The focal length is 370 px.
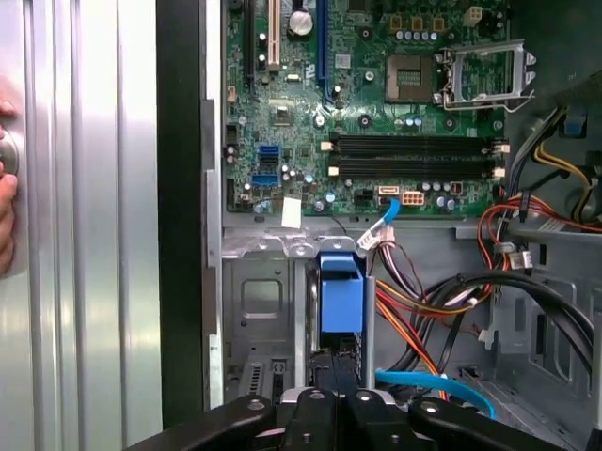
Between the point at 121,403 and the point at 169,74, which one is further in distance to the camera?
the point at 121,403

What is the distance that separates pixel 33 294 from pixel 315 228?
26.5 centimetres

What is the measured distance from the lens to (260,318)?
1.125ft

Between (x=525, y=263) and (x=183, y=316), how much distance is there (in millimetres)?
260

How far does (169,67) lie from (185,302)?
0.342ft

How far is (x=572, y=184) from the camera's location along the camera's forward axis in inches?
13.52

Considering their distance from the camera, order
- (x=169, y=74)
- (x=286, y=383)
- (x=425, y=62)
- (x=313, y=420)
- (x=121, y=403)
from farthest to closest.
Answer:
(x=121, y=403) > (x=425, y=62) > (x=286, y=383) > (x=169, y=74) > (x=313, y=420)

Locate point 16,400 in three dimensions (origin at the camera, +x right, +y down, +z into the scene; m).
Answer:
(-0.262, 0.157, 0.339)

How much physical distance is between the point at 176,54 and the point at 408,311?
9.56 inches

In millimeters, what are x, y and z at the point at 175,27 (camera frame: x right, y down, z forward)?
(-55, -88, 161)

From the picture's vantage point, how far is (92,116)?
0.331m

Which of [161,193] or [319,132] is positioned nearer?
[161,193]

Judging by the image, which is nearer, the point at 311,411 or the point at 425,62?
the point at 311,411

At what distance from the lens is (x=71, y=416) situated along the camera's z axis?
34.3cm

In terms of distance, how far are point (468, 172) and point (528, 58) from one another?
0.324ft

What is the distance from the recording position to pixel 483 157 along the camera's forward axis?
0.325 metres

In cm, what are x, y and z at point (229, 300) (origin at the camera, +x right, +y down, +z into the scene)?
(-6.5, 6.4, 34.0)

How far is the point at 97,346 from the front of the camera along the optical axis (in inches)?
13.43

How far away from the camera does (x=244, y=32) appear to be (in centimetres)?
31.4

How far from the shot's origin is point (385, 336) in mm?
348

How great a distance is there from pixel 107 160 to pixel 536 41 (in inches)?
14.88

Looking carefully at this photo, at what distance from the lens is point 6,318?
0.336 m

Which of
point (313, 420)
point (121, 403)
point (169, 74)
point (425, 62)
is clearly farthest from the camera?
point (121, 403)
